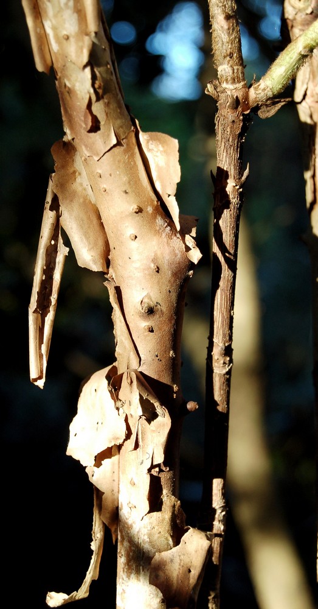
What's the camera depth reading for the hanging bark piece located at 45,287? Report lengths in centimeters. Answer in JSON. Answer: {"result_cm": 25.5}
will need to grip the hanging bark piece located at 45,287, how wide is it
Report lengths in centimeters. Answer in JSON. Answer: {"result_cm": 0.9}
